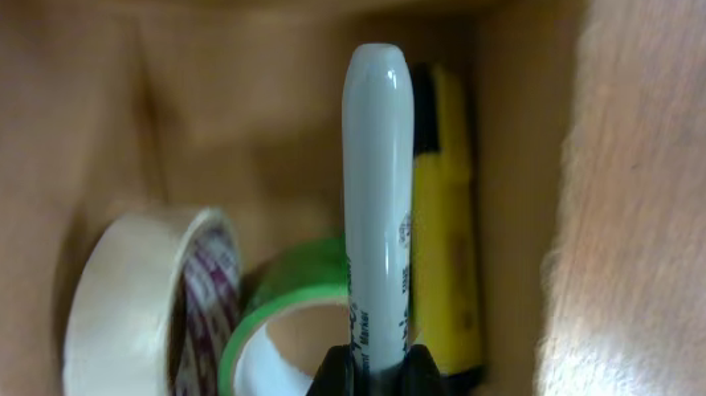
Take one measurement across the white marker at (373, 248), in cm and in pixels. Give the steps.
Physical size ≈ 1.1 cm
Endpoints: (346, 248), (408, 248)
Size in pixels = 408 - 346 = 62 px
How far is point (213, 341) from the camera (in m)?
0.17
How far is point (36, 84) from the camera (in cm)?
17.1
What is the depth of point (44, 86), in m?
0.17
